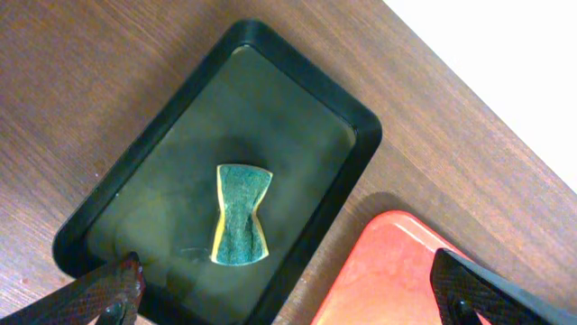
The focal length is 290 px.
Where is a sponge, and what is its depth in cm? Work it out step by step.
Location: (239, 245)
Opposite edges: (238, 265), (246, 165)
Size in pixels = sqrt((246 - 238)^2 + (265 - 165)^2) = 100 px
Actual size ≈ 9.2 cm
Distance = focal length * actual size / size in pixels = 290 * 9.2 / 100 = 26.7 cm
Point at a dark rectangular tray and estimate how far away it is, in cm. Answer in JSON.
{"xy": [257, 112], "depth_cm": 31.6}
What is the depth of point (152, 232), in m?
0.28
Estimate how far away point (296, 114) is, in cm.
32.8
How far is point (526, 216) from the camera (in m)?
0.42
